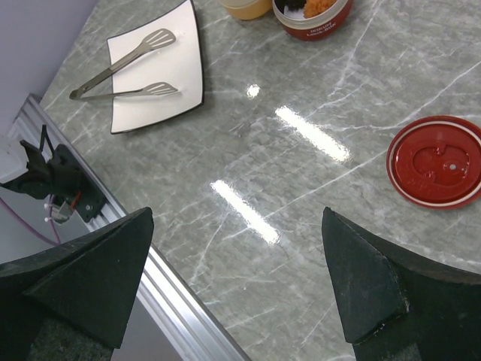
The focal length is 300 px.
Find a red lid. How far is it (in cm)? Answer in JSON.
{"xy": [433, 163], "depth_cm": 37.5}
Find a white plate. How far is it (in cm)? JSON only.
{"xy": [176, 64], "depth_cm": 55.2}
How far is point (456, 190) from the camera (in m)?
0.358
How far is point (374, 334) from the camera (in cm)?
8.8
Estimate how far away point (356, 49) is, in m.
0.435
